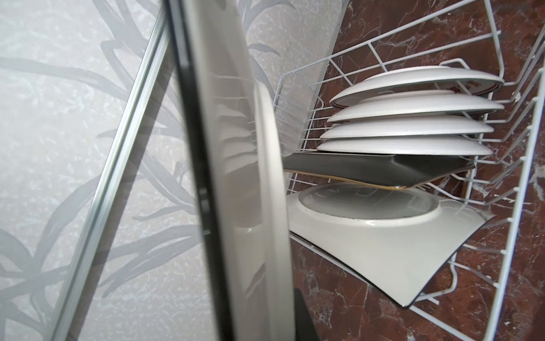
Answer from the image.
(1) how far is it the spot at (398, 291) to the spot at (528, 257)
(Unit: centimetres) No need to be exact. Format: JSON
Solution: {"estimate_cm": 22}
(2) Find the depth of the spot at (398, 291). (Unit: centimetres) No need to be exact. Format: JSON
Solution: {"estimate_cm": 14}
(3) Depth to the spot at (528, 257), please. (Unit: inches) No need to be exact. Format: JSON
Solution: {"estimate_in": 9}
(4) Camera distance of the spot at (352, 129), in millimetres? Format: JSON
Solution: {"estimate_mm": 251}
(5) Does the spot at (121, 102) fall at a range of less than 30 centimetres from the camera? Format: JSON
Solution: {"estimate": false}
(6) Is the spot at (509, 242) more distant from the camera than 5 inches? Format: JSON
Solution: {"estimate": true}
